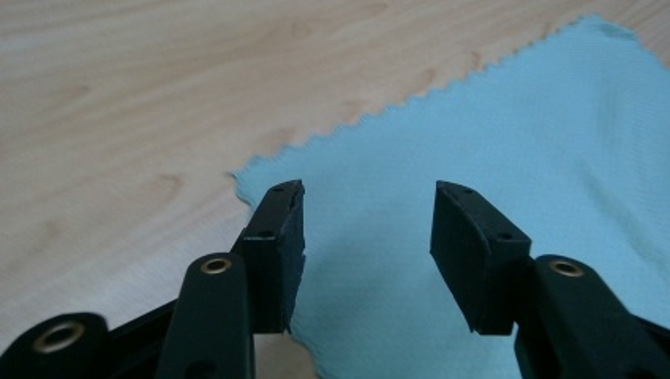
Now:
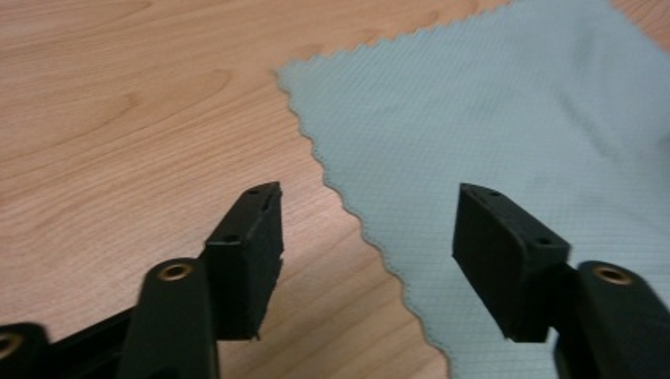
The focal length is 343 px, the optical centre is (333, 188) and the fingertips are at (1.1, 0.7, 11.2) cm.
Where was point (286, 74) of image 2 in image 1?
[247, 177]
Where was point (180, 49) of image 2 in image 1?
[120, 150]
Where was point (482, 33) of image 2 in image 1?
[487, 96]
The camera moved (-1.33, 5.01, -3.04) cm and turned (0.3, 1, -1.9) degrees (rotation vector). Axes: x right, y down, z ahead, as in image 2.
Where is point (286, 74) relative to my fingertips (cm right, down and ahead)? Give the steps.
Match in image 1: (247, 177)
Lens distortion: small
With the camera's turn undone = (247, 177) rotated by (-0.3, -1, 1.9) degrees = (241, 176)
Shift in y = 176 - 74 = 102 px
Pixels from centre = 176 - 188 = -12 px
Depth = (focal length * move down - pixels from centre * move ahead) / shift = (343 * 5.01 - (-12) * (-3.04)) / 102 = (1718.43 - 36.48) / 102 = 1681.95 / 102 = 16.5 cm
Right of the camera = (x - centre x) * depth / focal length = (286 - 333) * 16.5 / 343 = -2.3 cm
Down from the camera = (y - centre y) * depth / focal length = (74 - 188) * 16.5 / 343 = -5.5 cm
From the fingertips = (right, down, depth) - fingertips = (-2.3, -5.5, 16.5) - (1.1, 0.7, 11.2) = (-3.4, -6.2, 5.3) cm
Between the fingers? no
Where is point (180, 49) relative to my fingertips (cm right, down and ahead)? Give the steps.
Match in image 1: (120, 150)
Lens distortion: small
With the camera's turn undone = (120, 150) rotated by (-0.3, -1, 1.9) degrees = (113, 144)
Shift in y = 144 - 49 = 95 px
Pixels from centre = 144 - 188 = -44 px
Depth = (focal length * move down - pixels from centre * move ahead) / shift = (343 * 5.01 - (-44) * (-3.04)) / 95 = (1718.43 - 133.76) / 95 = 1584.67 / 95 = 16.7 cm
Right of the camera = (x - centre x) * depth / focal length = (180 - 333) * 16.7 / 343 = -7.4 cm
Down from the camera = (y - centre y) * depth / focal length = (49 - 188) * 16.7 / 343 = -6.8 cm
From the fingertips = (right, down, depth) - fingertips = (-7.4, -6.8, 16.7) - (1.1, 0.7, 11.2) = (-8.5, -7.5, 5.5) cm
Between the fingers? no
